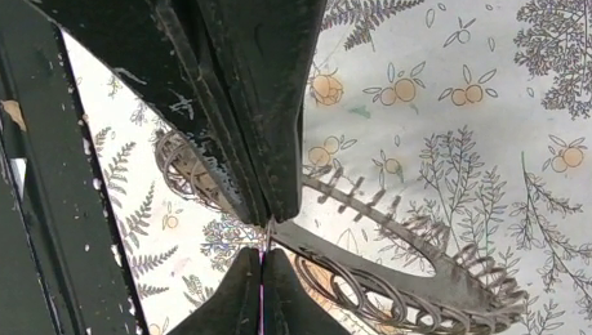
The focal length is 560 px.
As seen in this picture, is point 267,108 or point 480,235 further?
point 480,235

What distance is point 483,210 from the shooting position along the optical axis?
313mm

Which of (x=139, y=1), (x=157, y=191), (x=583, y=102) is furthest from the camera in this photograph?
(x=157, y=191)

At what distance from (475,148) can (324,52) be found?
0.329 ft

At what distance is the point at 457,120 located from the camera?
31.4cm

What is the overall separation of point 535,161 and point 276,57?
25.6 centimetres

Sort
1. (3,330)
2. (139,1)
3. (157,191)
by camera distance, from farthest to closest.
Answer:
(3,330)
(157,191)
(139,1)

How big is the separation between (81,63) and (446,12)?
22.6 centimetres

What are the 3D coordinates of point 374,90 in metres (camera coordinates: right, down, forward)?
(0.044, -0.043, 0.322)

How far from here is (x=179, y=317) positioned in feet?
1.149

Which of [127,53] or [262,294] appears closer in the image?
[127,53]

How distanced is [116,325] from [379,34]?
0.247 meters

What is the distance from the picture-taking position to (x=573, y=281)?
1.001ft

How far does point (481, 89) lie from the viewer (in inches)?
12.23

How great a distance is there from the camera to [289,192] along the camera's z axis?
0.410 feet

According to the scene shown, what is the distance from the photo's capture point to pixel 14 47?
36.5cm

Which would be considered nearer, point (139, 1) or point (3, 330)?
point (139, 1)

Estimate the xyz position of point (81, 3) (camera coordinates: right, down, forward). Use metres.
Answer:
(-0.029, -0.022, 0.073)

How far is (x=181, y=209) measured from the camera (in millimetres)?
347

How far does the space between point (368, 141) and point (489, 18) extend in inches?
3.60

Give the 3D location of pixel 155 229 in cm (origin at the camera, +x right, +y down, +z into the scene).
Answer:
(-9.0, 4.0, 35.1)

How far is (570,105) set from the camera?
0.993 ft

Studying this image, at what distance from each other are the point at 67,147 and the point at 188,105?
0.295 m
